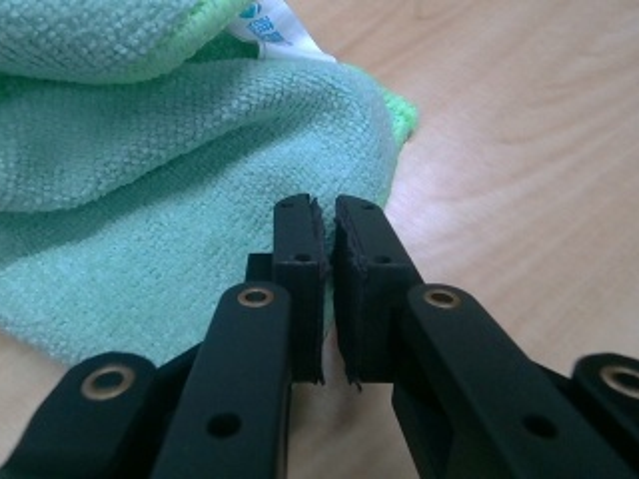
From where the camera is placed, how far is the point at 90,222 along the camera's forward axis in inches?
3.92

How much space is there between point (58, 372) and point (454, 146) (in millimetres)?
120

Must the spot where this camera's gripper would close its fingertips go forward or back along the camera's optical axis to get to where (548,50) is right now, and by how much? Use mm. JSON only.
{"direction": "forward", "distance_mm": 41}

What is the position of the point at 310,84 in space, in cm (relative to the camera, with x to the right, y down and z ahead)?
(-0.2, -3.8, 10.5)

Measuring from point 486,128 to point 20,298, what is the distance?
0.440ft

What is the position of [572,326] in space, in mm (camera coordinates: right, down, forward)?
(64, 22, 113)

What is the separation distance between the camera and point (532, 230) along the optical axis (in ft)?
0.405

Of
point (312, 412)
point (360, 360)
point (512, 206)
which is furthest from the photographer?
point (512, 206)

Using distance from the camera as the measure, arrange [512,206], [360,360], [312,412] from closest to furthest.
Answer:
[360,360] < [312,412] < [512,206]

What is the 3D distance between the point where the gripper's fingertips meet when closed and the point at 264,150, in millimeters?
30

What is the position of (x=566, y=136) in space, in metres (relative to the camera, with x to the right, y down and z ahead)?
(0.076, -0.032, 0.138)

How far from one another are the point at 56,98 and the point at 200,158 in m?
0.035

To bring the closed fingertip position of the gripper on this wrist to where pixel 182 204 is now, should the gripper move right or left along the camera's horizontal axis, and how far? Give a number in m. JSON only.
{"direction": "left", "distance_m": 0.037}

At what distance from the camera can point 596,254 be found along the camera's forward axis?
12.2 cm

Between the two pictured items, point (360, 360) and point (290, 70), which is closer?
point (360, 360)

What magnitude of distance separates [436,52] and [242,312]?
122mm

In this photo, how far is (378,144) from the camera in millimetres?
111

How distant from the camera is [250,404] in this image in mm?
52

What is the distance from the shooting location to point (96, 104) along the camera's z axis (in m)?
0.099

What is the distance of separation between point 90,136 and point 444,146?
97 mm

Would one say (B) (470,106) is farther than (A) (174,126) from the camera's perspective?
Yes

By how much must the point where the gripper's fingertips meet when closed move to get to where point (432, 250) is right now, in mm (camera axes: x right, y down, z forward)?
(27, 1, 7)

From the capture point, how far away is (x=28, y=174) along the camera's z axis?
0.298ft

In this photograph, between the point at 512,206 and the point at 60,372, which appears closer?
the point at 60,372

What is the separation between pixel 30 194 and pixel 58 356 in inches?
1.41

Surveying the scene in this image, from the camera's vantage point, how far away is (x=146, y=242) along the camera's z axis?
0.099 m

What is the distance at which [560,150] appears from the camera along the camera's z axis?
5.34 inches
